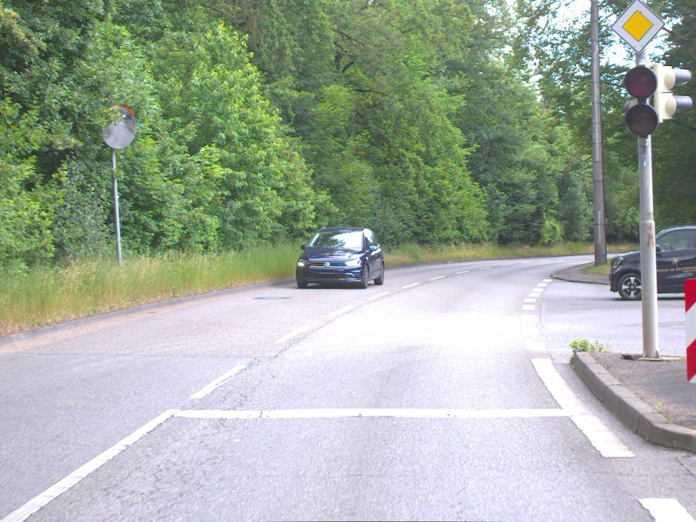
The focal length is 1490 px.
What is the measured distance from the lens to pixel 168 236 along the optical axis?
31.5 m

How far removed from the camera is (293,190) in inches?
1755

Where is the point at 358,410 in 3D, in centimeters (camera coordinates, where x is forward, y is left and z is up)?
(1313, -9, -131)

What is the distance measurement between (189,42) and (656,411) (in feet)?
96.8

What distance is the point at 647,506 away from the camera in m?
8.46

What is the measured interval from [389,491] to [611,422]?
370cm

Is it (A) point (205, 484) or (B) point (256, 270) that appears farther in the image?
(B) point (256, 270)

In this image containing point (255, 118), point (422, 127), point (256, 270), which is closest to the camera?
point (256, 270)

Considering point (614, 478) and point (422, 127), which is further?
point (422, 127)

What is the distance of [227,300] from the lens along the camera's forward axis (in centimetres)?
3167

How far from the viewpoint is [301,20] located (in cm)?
4934

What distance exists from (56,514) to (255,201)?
2963 cm

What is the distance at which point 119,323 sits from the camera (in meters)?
24.0

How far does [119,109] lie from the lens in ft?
96.9

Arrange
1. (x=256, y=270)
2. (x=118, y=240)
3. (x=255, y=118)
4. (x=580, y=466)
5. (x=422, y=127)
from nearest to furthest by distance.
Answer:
(x=580, y=466) < (x=118, y=240) < (x=256, y=270) < (x=255, y=118) < (x=422, y=127)

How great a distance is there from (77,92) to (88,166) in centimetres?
144

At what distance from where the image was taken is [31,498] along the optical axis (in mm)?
8612

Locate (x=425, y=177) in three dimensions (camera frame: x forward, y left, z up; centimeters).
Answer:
(6681, -348, 373)

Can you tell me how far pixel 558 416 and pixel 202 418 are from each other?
301cm

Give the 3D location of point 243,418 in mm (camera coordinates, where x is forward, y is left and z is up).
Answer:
(12746, 890, -1335)

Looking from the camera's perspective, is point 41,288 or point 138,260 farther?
point 138,260

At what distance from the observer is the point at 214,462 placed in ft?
33.7

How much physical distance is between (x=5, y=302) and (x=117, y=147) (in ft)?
29.6
